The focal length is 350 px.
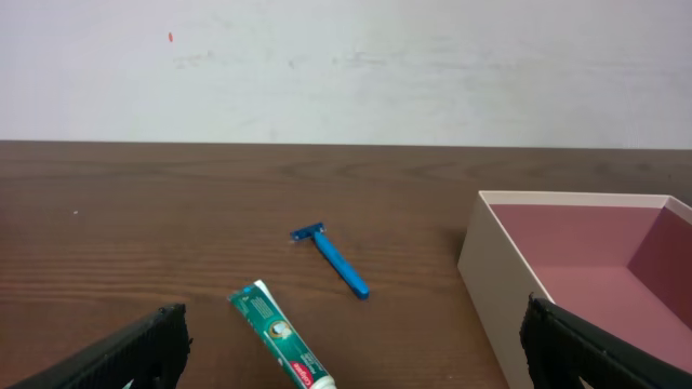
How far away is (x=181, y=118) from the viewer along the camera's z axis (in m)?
0.577

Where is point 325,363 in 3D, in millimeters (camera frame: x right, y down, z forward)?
(-17, 129, 267)

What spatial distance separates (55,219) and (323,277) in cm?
32.4

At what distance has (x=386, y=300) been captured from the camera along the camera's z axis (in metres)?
0.324

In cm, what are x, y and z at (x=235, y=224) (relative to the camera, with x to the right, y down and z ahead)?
(-13.2, 3.4, 41.1)

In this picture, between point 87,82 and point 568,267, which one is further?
point 87,82

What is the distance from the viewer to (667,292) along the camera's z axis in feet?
1.051

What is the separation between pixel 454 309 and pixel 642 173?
1.635 ft

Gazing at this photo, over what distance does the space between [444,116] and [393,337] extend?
429 millimetres

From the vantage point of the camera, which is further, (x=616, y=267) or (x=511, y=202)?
(x=616, y=267)

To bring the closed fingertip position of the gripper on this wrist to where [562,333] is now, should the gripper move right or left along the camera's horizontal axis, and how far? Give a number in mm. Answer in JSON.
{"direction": "right", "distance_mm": 45}

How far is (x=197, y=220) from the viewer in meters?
0.414

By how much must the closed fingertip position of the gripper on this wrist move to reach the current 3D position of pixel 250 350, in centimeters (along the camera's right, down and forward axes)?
(-7.5, 8.8, 17.8)

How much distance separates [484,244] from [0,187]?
0.593m

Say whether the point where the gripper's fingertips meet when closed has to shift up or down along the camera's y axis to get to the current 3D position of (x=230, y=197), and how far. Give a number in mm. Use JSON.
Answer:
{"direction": "up", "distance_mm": 31}

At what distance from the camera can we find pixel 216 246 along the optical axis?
0.376 m

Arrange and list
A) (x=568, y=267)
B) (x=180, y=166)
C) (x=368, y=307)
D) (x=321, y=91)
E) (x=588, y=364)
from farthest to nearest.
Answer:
1. (x=321, y=91)
2. (x=180, y=166)
3. (x=568, y=267)
4. (x=368, y=307)
5. (x=588, y=364)

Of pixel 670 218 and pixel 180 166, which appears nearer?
pixel 670 218

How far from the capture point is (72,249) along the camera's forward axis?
361mm

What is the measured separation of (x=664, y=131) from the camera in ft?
2.166

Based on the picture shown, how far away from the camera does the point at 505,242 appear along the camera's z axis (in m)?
0.262

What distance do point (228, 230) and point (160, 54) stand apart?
31.5cm

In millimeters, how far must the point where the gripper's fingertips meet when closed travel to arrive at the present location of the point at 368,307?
232

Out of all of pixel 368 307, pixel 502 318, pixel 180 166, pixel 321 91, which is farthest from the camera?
pixel 321 91

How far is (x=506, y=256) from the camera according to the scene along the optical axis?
259 mm

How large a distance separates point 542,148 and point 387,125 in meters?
0.301

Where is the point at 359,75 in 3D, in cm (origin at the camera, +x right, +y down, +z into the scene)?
(1.9, -19.2, 56.1)
